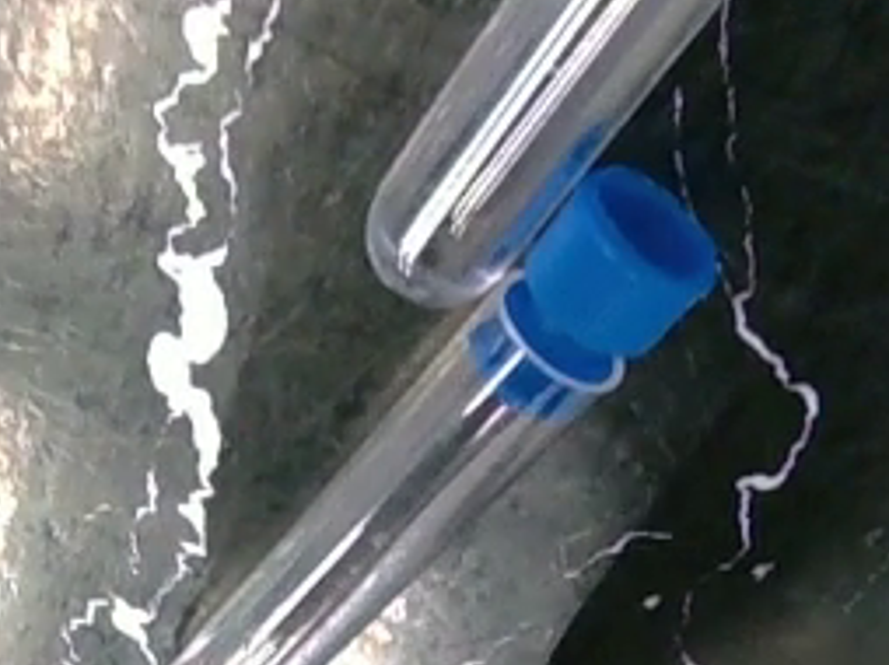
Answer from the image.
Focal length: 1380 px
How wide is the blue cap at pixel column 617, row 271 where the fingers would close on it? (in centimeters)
The blue cap at pixel column 617, row 271: about 1.6 cm.

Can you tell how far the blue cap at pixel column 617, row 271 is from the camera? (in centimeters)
Somewhere near 10.3 cm.

